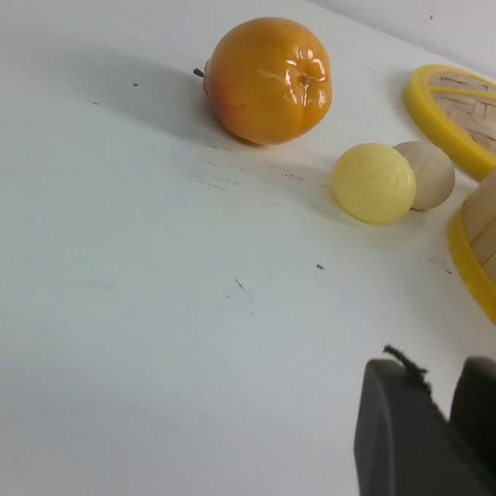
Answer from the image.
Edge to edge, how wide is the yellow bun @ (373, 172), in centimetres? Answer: approximately 5.0 cm
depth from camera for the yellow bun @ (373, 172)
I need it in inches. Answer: approximately 15.7 in
